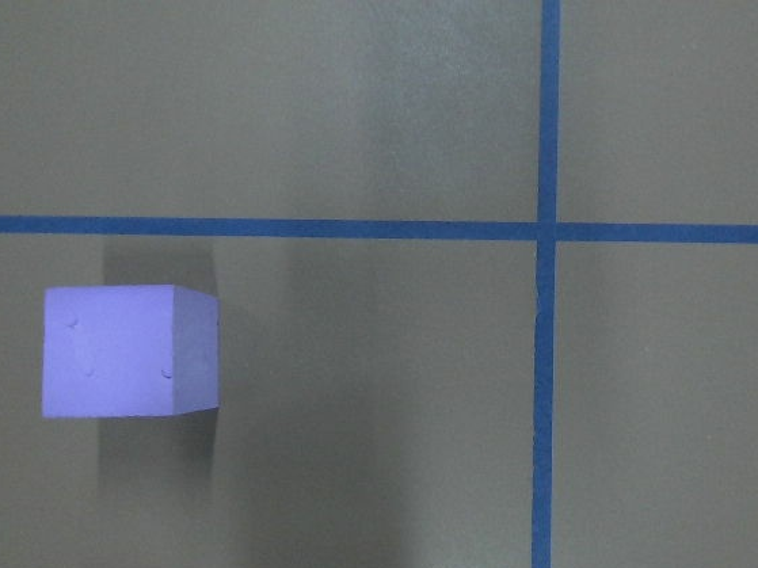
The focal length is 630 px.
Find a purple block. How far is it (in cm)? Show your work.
Pixel: (130, 349)
Edge pixels: (44, 351), (217, 351)
Size in pixels = 217 - 44 = 173 px
Actual size ~ 7.5 cm
Depth = focal length * actual size / size in pixels = 630 * 7.5 / 173 = 27.3 cm
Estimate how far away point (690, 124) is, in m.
0.31
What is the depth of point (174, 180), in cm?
31.2
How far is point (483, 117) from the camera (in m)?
0.31
